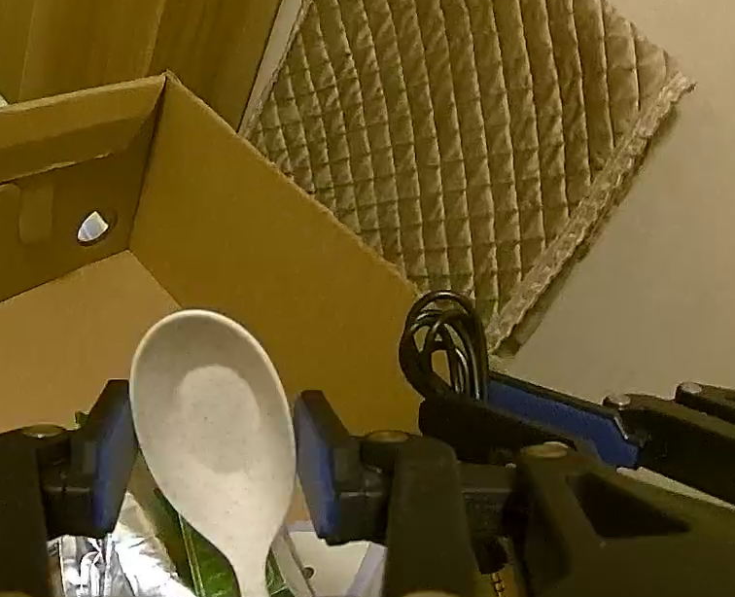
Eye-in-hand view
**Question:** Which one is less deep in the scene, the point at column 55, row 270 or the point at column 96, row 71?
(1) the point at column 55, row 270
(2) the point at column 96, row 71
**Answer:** 1

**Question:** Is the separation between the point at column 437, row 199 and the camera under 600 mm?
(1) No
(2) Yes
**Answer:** 1

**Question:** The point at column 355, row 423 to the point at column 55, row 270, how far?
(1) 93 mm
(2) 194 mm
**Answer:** 2

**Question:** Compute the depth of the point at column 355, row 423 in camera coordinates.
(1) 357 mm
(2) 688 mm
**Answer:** 1

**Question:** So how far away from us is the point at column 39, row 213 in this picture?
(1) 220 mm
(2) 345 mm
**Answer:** 2

